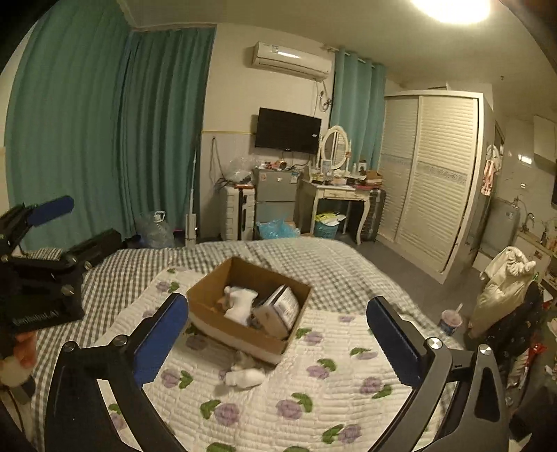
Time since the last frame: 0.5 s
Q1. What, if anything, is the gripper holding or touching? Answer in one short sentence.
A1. The gripper isn't holding anything.

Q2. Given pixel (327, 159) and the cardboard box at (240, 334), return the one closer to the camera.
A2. The cardboard box at (240, 334).

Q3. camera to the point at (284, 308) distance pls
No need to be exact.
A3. Around 0.4 metres.

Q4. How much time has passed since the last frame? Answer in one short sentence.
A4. 0.5 s have passed since the last frame.

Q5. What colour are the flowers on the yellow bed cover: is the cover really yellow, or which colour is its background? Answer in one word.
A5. White

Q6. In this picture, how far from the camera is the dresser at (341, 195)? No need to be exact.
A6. Around 2.2 metres.

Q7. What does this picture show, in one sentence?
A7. A black gripper is above a bed with a floral cover and an open box of items on it, in a room with furniture along the far side.

